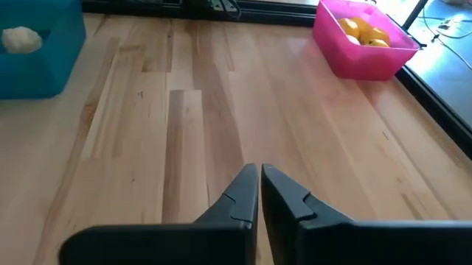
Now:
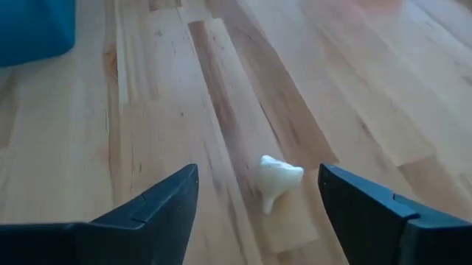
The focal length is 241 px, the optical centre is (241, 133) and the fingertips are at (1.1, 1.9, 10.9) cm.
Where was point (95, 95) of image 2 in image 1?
[62, 144]
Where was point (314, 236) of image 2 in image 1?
out of view
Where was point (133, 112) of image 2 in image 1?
[90, 169]
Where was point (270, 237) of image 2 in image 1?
out of view
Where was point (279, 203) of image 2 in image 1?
out of view
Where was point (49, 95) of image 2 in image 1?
[21, 135]
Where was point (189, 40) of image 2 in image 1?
[165, 107]
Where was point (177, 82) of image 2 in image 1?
[140, 146]
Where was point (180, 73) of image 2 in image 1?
[146, 137]
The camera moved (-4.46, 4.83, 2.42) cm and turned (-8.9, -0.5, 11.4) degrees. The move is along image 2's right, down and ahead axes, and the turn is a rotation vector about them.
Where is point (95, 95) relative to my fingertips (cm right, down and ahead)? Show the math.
Match in image 1: (62, 144)
Lens distortion: small
Without the rotation = (62, 144) rotated by (8.9, 0.5, -11.4) degrees = (68, 141)
Parallax in y = 141 − 95 = 46 px
Pixels from centre = 141 − 133 = 8 px
Depth = (focal length × move down − pixels from centre × move ahead) / parallax = (241 × 4.83 − 8 × 2.42) / 46 = (1164.03 − 19.36) / 46 = 1144.67 / 46 = 24.9 cm
Right of the camera ≈ -15.3 cm
Down from the camera ≈ -4.0 cm
Offset = (right, down, depth) − fingertips = (-15.3, -4.0, 24.9) − (1.1, 1.9, 10.9) = (-16.4, -5.9, 14.0) cm
Between the fingers? no
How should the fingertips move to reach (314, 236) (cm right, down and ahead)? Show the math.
Match in image 1: out of view, so can't triangulate
Depth ≈ 17.1 cm
Right of the camera ≈ 5.3 cm
Down from the camera ≈ 7.4 cm
Offset = (right, down, depth) − fingertips = (5.3, 7.4, 17.1) − (1.1, 1.9, 10.9) = (4.2, 5.5, 6.2) cm
Between the fingers? no
